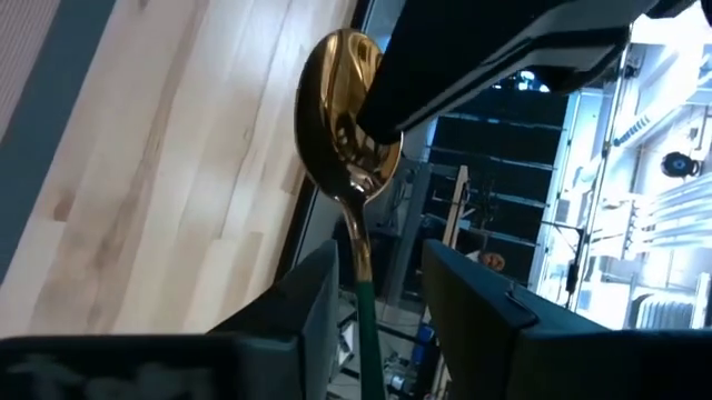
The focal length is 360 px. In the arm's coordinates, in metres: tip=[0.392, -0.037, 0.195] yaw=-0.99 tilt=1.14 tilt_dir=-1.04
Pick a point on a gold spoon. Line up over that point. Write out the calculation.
Gold spoon: pixel (343, 123)
Going straight down, the gripper lands at: (16, 166)
Offset right in the image ≈ 0.003 m
Offset up in the image ≈ 0.039 m
Image right, in the arm's axes = (cos(yaw), sin(yaw)) = (cos(-0.99), sin(-0.99)) = (0.549, -0.836)
Image up, in the arm's axes = (-sin(yaw), cos(yaw)) = (0.836, 0.549)
Move = offset right * image right + offset up * image up = 0.003 * (0.549, -0.836) + 0.039 * (0.836, 0.549) = (0.034, 0.019) m
Target = tip + move = (0.392, -0.037) + (0.034, 0.019) = (0.426, -0.018) m
Length of the move = sqrt(0.034^2 + 0.019^2) = 0.039 m
Lined up before the move (within 0.02 m)? 0.039 >= 0.02, so no
